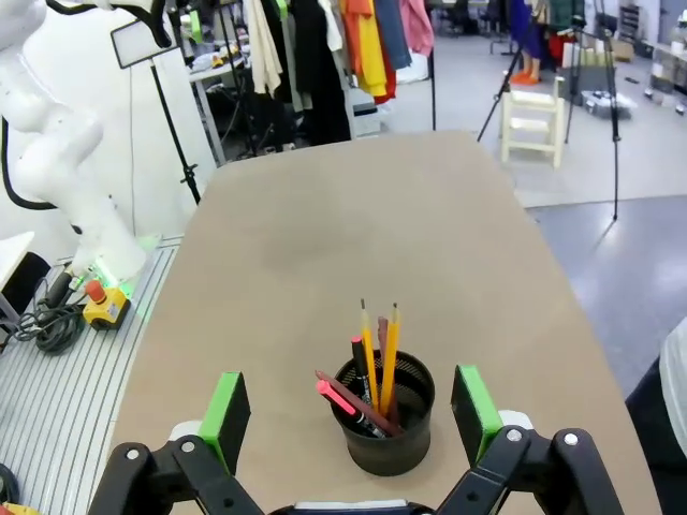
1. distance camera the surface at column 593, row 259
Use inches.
Around 68.6 inches.
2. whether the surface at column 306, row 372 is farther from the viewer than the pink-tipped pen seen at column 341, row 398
Yes.
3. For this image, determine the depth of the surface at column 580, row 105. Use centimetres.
About 315.8 centimetres.
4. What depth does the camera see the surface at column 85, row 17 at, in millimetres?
1072 millimetres or so.
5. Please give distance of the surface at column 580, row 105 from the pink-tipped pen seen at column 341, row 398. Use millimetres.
Around 4102 millimetres.
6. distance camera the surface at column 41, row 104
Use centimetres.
Maybe 56.5 centimetres.
